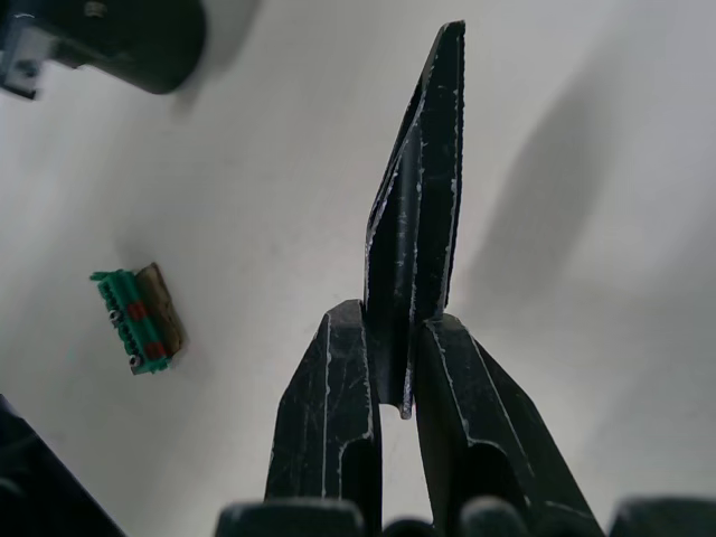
> Tell me how far into the scene the spot at pixel [301, 145] sits, measured from the camera. Round it.
approx. 16 cm
> i need the depth for the spot at pixel [627, 299]
Round it.
approx. 12 cm
> Tell me the distance from the viewpoint to the spot at pixel [142, 77]. Round it.
approx. 18 cm
> Compute the depth of the spot at pixel [611, 316] in camera coordinates. Round it.
approx. 12 cm
> Depth of the spot at pixel [646, 266] from the viewer? Round it.
approx. 12 cm
> what depth is the spot at pixel [639, 391] at
Round it.
approx. 12 cm
